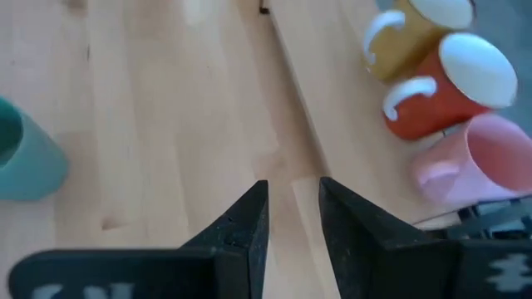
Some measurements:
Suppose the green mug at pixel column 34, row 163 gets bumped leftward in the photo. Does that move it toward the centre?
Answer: No
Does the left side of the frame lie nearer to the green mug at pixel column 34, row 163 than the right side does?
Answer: Yes
